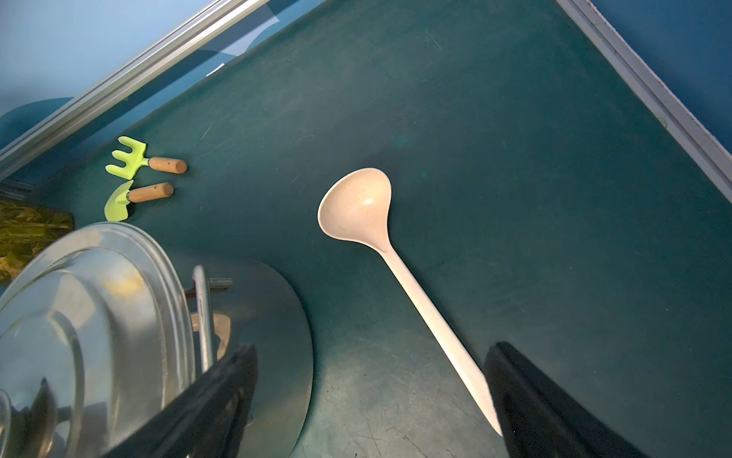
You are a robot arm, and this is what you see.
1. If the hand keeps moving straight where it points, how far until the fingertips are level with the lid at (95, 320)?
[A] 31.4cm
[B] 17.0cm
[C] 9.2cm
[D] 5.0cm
D
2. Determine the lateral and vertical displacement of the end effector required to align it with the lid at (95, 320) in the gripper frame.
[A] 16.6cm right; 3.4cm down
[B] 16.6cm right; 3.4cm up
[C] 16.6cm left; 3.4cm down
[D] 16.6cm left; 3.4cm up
C
